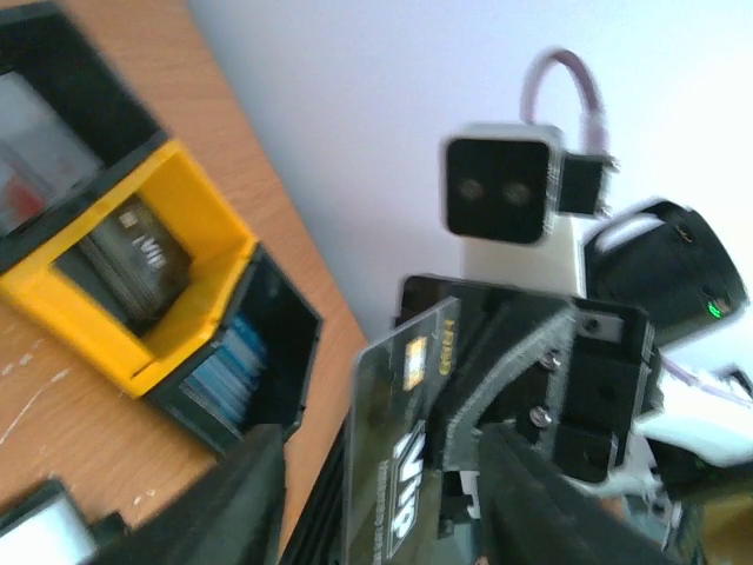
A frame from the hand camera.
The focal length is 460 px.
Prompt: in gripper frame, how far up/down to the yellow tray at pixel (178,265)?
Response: down by 9.4 centimetres

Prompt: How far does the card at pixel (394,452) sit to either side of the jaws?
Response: right by 0.4 centimetres

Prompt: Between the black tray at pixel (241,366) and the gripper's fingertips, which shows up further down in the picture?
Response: the gripper's fingertips

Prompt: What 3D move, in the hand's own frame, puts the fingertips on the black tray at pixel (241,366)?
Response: left by 13.4 centimetres, down by 19.2 centimetres, forward by 30.5 centimetres

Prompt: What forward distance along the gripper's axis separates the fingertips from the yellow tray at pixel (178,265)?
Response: 32.8 centimetres

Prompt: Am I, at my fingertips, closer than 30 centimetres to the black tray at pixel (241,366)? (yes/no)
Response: no

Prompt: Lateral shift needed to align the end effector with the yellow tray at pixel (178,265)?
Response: left by 18.9 centimetres

